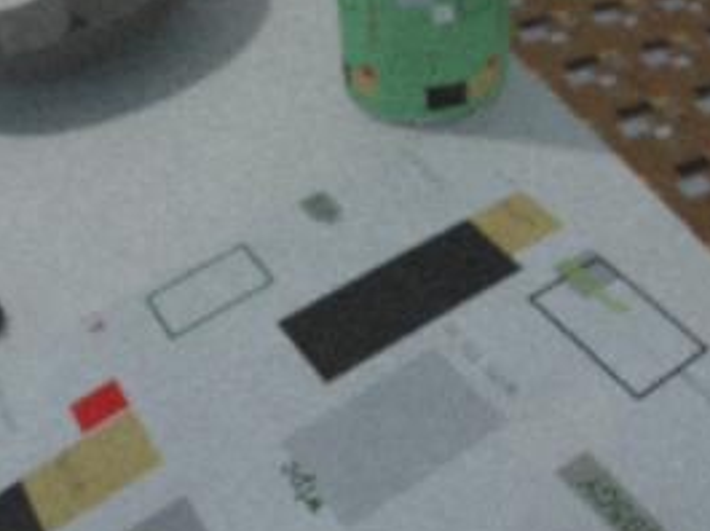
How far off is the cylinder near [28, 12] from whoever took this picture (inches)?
Somewhere near 17.2 inches.

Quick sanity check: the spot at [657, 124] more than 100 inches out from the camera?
nope

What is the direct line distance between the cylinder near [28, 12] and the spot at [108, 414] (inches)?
About 10.3 inches, straight-line.

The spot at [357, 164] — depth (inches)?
Roughly 13.9 inches.

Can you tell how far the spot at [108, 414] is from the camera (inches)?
Somewhere near 11.0 inches.

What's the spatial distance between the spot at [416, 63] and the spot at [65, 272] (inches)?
It comes to 6.3 inches.

